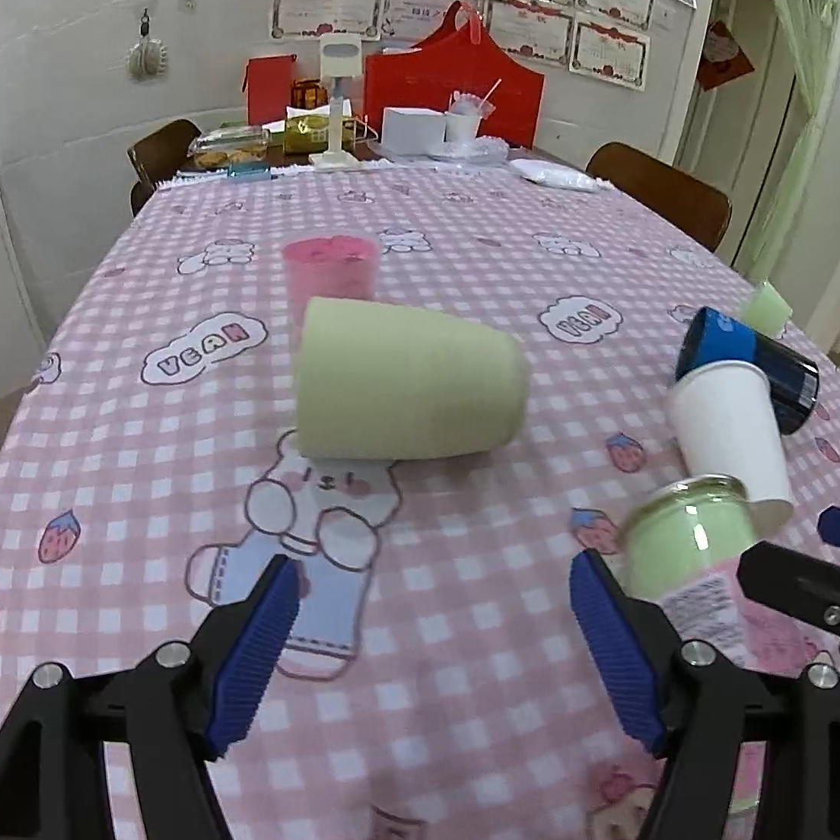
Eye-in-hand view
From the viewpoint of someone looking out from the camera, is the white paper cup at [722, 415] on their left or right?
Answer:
Right
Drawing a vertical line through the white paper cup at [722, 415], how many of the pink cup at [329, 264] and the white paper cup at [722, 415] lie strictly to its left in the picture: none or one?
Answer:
One
